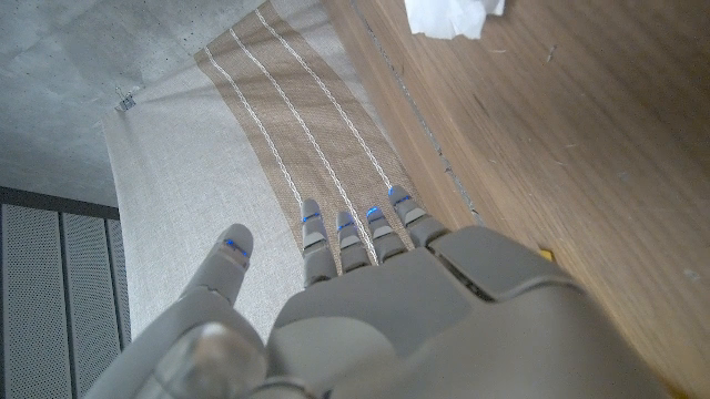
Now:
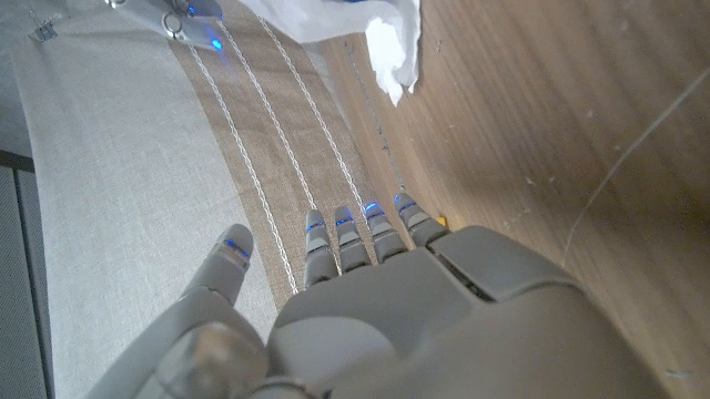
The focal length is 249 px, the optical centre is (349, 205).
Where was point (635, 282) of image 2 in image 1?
out of view
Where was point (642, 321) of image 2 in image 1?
out of view
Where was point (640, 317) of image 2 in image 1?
out of view
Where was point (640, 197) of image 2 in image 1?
out of view
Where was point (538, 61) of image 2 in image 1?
out of view
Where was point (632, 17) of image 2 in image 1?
out of view
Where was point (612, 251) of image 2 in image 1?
out of view
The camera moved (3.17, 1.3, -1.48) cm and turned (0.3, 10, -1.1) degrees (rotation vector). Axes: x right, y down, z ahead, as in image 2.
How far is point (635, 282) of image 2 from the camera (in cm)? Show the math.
Same point in image 1: out of view, so can't triangulate
Estimated depth: about 9.1 cm
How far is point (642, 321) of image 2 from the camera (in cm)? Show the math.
Same point in image 1: out of view, so can't triangulate
Estimated depth: about 9.4 cm
